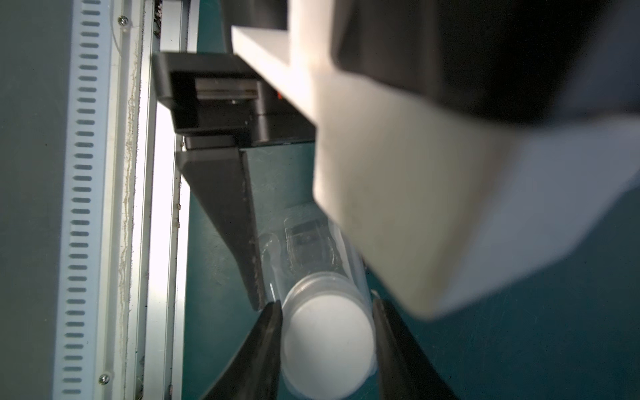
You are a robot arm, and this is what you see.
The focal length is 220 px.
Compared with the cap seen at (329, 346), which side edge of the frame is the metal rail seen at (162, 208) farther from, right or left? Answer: Right
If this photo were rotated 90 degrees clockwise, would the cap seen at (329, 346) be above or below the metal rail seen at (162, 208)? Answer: Below
